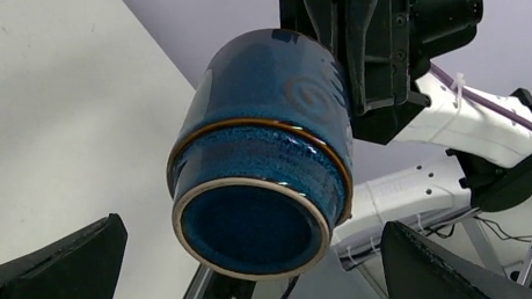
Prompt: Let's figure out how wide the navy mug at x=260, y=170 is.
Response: 58 millimetres.

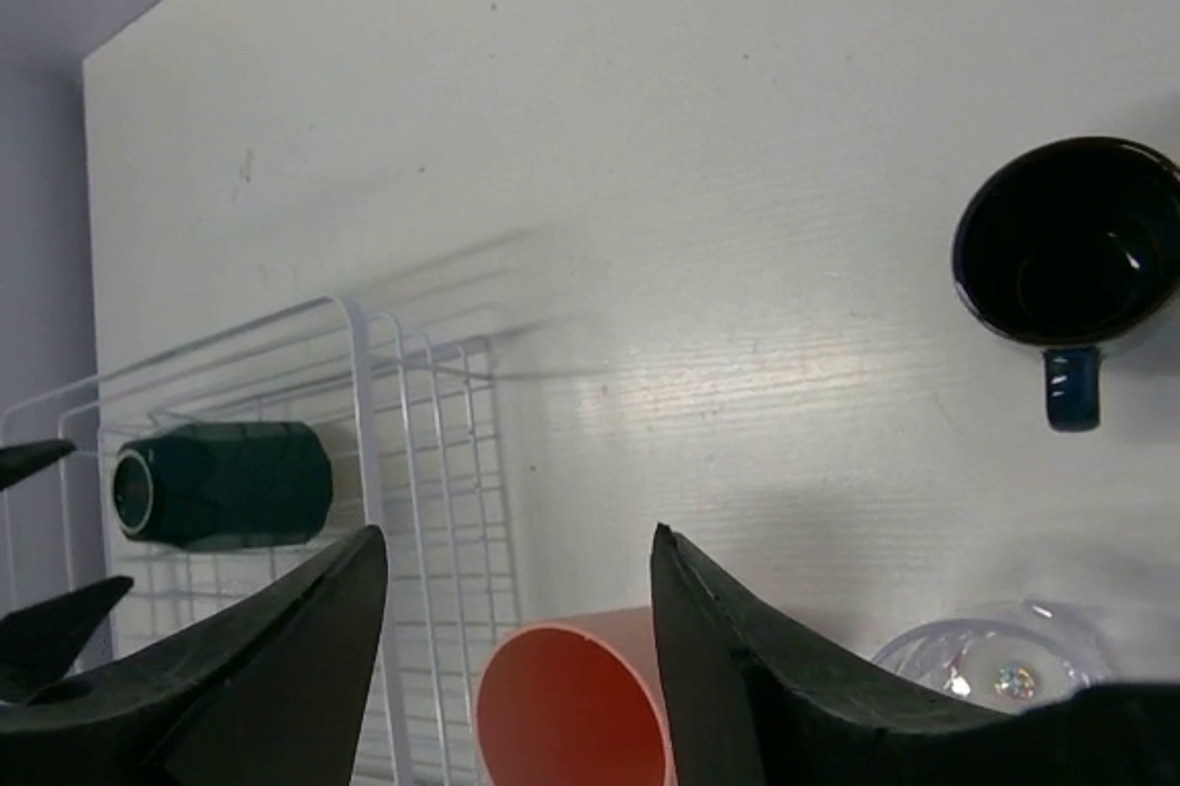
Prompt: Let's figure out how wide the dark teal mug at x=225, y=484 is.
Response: 75 millimetres.

